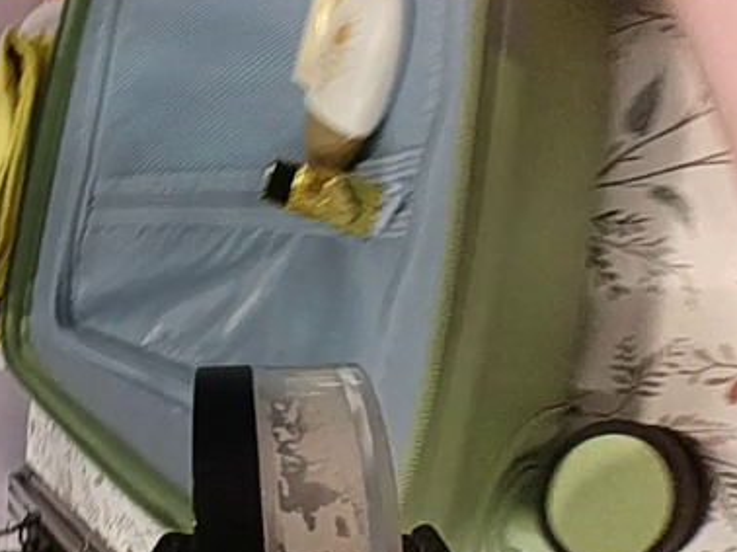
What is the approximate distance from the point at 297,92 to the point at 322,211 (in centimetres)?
10.5

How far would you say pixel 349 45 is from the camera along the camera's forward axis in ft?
0.95

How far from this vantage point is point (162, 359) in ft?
1.18

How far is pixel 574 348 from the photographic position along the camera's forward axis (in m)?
0.25

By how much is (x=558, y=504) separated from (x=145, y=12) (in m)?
0.41

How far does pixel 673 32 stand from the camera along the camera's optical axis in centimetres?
25.4

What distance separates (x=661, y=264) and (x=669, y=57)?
3.45 inches

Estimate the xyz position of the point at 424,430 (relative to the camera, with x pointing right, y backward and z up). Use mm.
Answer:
(16, -184, -43)

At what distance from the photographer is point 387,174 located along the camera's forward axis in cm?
27.5

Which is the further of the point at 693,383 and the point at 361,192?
the point at 361,192

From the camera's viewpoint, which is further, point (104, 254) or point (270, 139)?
point (104, 254)

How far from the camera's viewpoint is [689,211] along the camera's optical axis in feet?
0.81

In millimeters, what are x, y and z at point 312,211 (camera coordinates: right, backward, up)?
(-24, -287, 28)

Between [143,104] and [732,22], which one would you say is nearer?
[732,22]

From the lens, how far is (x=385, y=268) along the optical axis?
263 mm

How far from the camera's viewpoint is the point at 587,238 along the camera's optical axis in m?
0.25

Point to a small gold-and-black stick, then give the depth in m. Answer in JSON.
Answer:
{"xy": [324, 194], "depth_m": 0.282}

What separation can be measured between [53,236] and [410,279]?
1.156ft
